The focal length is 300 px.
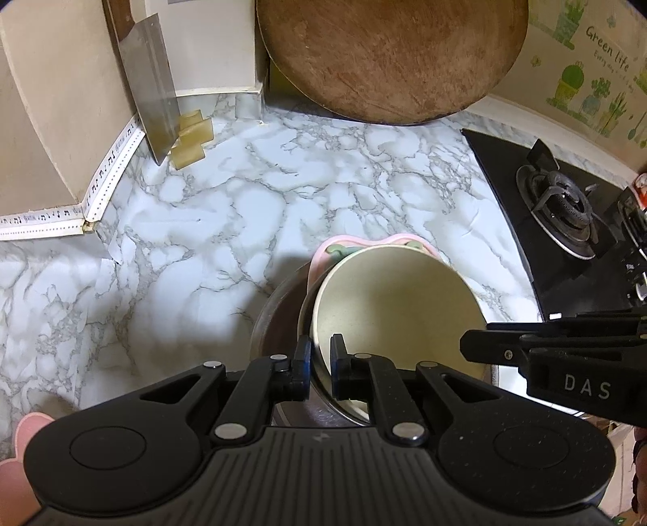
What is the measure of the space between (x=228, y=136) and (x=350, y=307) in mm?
328

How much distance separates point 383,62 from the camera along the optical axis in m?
0.34

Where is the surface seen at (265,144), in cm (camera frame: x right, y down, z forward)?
(-7.4, -17.1, 38.7)

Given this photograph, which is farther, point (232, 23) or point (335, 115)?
point (335, 115)

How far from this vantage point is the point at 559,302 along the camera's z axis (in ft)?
0.99

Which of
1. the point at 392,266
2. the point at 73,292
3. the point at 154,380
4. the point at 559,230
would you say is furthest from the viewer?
the point at 559,230

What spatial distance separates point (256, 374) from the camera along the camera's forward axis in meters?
0.09

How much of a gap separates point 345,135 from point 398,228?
7.07 inches

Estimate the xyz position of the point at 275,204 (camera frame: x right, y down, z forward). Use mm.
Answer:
(-50, -74, 333)

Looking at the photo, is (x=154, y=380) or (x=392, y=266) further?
(x=154, y=380)

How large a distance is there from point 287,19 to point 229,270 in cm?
31.1

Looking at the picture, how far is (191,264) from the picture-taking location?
28.4 cm

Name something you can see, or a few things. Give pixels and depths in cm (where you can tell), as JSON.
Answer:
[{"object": "pink plate", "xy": [352, 242]}, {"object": "dark metal bowl", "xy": [279, 312]}, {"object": "wall sticker", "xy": [607, 57]}, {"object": "cream bowl", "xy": [398, 302], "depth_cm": 19.7}, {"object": "marble counter", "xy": [243, 202], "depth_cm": 33.0}]

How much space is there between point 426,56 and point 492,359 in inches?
15.66

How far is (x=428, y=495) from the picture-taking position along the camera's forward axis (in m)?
0.04

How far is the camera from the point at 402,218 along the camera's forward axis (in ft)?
1.13

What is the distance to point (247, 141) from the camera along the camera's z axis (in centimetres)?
38.7

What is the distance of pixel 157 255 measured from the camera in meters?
0.28
